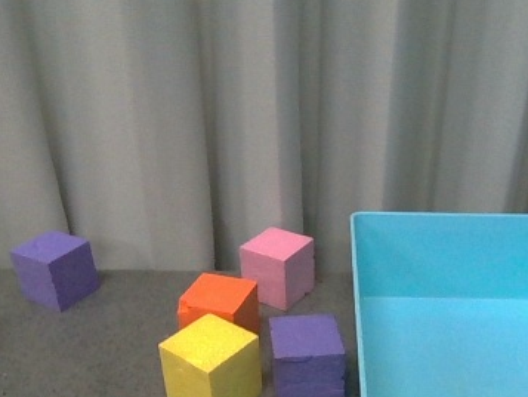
Query: Before I pick it up, is the pink cube located at column 277, row 258 wider than 10cm?
Result: Nope
Query: How wide must the gripper open to fit around the purple cube located at column 56, row 270?
Result: 8.4cm
Query: How far into the scene is the purple cube located at column 56, row 270, counting from the camera?
Result: 62.7cm
